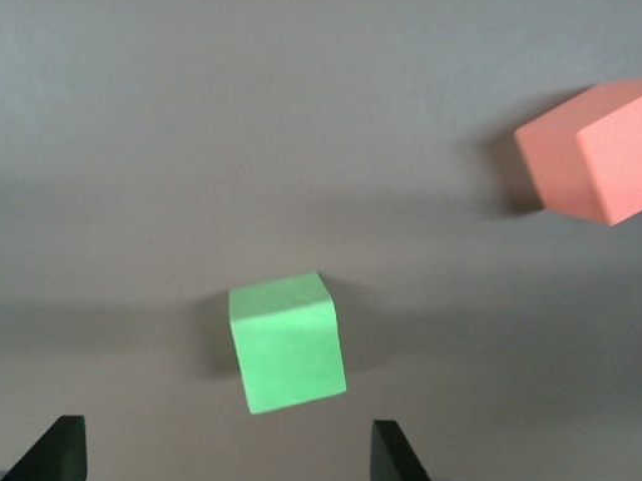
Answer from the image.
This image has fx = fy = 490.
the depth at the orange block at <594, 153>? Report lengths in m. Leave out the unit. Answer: 0.251
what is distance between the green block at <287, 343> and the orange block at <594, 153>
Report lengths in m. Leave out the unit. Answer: 0.192
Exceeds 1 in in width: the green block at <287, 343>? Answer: yep
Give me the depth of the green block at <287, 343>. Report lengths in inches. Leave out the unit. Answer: 11.1
